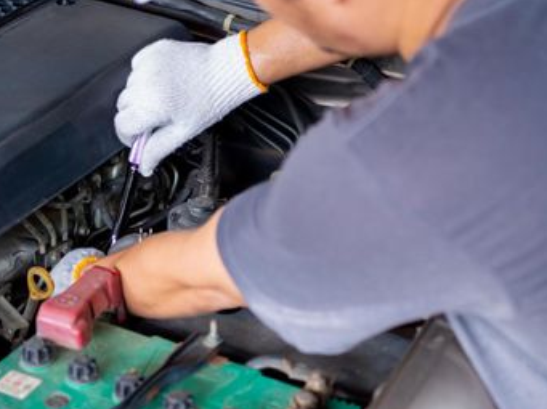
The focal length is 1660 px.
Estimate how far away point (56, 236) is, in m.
1.401
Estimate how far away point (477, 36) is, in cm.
105.3
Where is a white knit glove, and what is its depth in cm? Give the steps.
Pixel: (182, 93)
Edge pixels: (117, 135), (243, 52)
Size in pixels = √((243 - 117)² + (135 - 52)²) = 151 px
Physical size ≈ 13.3 cm
Distance from the camera = focal length · physical size / size in pixels = 1660 · 13.3 / 151 = 146.2 cm
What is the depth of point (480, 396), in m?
1.181
